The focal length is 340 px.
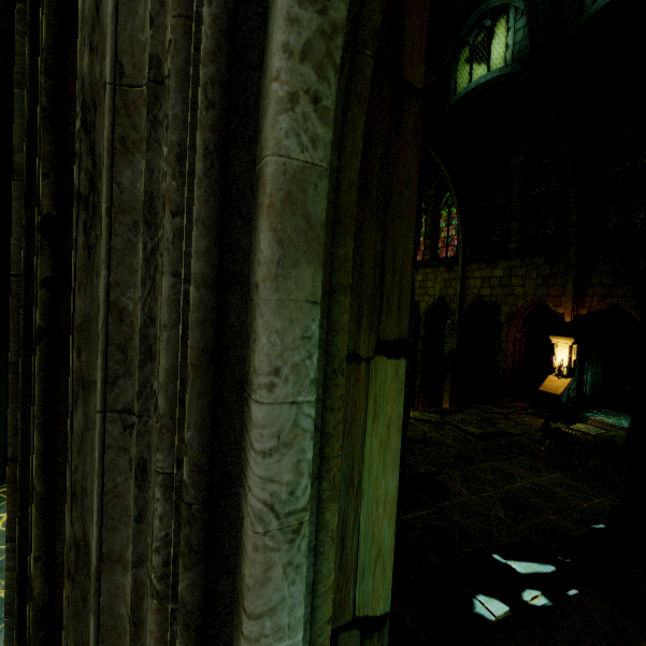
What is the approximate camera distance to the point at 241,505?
33.8 inches

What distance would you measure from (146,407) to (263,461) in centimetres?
66

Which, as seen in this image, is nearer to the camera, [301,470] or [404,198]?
[301,470]

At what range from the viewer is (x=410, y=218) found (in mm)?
1900

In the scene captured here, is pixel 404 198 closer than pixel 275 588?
No

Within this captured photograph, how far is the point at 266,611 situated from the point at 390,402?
127cm

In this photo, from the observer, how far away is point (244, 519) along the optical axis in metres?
0.82

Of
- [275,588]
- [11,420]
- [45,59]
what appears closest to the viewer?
[275,588]

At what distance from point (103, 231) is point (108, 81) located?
51cm

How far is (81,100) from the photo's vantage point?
115cm

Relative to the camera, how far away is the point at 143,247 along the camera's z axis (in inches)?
46.1

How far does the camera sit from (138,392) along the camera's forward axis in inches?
47.3

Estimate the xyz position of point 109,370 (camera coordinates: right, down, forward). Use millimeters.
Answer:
(-768, 170, 1225)

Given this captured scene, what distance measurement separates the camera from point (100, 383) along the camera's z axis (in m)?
1.21

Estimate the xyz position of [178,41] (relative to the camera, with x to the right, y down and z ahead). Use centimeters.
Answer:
(-35, -69, 82)

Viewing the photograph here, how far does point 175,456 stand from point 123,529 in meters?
0.65

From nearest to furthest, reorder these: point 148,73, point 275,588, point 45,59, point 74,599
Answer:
point 275,588
point 148,73
point 74,599
point 45,59

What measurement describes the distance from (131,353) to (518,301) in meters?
18.7

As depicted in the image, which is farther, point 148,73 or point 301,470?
point 148,73

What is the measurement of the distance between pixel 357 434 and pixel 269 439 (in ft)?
3.88

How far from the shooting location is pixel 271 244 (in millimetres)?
741

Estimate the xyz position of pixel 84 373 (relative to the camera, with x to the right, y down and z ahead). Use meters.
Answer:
(-0.86, 0.18, 1.22)

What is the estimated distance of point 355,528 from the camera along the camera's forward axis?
6.25 feet
